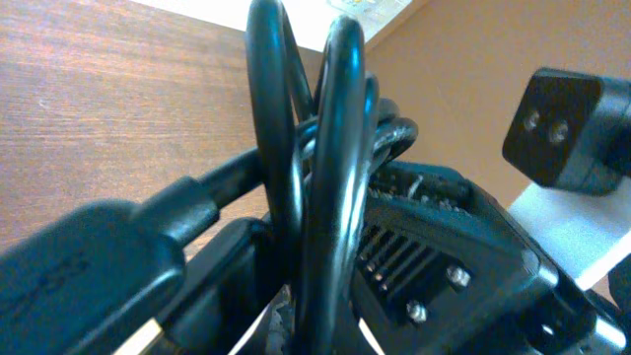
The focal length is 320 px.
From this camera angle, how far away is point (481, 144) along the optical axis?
0.72m

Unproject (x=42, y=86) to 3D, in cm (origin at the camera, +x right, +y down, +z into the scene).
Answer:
(-31.8, -10.7, 36.9)

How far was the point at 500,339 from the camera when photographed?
11.2 centimetres

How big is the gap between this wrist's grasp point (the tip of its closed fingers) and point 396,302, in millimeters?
40

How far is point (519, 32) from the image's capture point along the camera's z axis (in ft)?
2.17

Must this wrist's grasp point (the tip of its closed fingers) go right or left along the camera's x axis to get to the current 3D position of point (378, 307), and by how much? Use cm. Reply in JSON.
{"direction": "right", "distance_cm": 2.4}

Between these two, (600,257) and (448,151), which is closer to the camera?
(600,257)

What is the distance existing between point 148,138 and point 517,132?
0.43m

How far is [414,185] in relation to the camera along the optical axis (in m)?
0.15

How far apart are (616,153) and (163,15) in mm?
615

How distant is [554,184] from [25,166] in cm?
44.1

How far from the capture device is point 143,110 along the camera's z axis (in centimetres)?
44.0

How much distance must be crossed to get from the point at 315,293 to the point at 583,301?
93mm

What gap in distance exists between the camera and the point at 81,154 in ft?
1.20

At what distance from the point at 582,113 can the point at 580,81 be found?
0.01 meters

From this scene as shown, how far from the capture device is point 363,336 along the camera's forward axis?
61 mm

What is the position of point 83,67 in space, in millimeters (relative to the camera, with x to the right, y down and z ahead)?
(-300, -142, 407)

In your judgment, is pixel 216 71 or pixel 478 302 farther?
pixel 216 71

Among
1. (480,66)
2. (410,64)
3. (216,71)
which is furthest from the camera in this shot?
(410,64)

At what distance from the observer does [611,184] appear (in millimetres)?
110

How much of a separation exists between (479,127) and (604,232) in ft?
2.23

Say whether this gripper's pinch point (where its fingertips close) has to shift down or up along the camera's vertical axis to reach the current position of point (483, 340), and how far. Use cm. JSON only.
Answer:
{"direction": "down", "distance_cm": 2.4}

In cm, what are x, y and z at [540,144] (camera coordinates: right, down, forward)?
(8.8, -1.3, 12.5)

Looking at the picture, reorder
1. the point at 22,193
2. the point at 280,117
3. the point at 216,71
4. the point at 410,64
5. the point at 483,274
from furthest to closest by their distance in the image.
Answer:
the point at 410,64 → the point at 216,71 → the point at 22,193 → the point at 483,274 → the point at 280,117

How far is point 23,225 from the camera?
30.7 centimetres

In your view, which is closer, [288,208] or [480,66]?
[288,208]

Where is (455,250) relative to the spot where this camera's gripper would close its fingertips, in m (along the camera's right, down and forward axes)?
(0.047, -0.009, 0.011)
